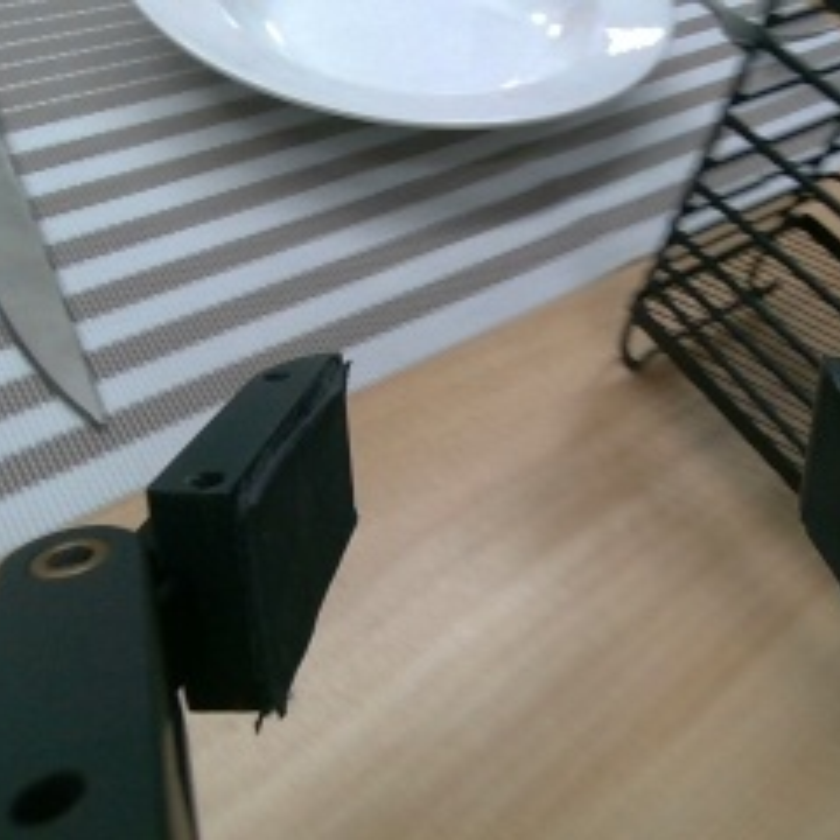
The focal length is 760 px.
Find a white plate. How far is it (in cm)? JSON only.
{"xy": [411, 61], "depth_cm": 30.5}
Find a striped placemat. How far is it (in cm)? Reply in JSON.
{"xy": [271, 232], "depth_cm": 24.9}
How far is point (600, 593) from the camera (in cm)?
19.7
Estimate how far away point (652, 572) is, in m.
0.202
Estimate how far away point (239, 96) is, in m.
0.286
